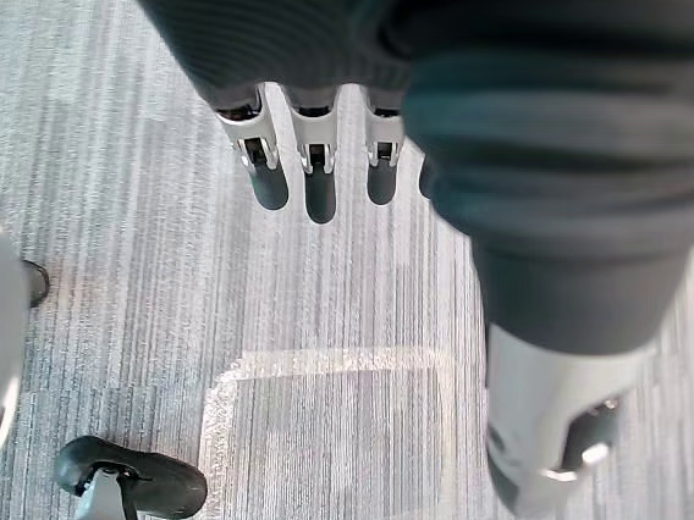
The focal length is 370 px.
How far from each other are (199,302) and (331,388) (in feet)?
0.806

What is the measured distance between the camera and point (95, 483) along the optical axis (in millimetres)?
427

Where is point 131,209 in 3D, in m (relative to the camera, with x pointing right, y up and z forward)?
(-0.298, 0.070, 0.505)

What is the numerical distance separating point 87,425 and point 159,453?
3.82 inches

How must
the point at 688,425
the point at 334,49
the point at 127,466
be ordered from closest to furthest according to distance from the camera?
1. the point at 334,49
2. the point at 127,466
3. the point at 688,425

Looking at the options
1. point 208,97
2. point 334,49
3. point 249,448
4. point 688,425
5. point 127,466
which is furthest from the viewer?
point 688,425

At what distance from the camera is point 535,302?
64 millimetres

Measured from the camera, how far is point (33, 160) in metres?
0.470

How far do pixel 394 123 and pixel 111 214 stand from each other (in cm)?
49.7

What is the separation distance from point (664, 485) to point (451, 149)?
52.23 inches

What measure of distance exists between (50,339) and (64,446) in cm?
13.4

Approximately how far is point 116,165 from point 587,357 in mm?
585

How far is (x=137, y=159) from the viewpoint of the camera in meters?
0.514

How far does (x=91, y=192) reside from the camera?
49.0 centimetres

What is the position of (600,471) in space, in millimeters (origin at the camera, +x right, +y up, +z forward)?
(570, -478, 836)

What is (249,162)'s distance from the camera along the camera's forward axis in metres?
0.151

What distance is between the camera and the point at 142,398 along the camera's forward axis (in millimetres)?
492

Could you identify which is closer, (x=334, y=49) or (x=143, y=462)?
(x=334, y=49)

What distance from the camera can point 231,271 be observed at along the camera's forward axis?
0.546 m

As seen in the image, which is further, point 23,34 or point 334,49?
point 23,34

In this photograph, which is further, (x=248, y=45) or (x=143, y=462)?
(x=143, y=462)

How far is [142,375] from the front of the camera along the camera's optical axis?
0.494 m

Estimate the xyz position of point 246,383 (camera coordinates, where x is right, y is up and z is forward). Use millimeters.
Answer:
(-149, -183, 541)
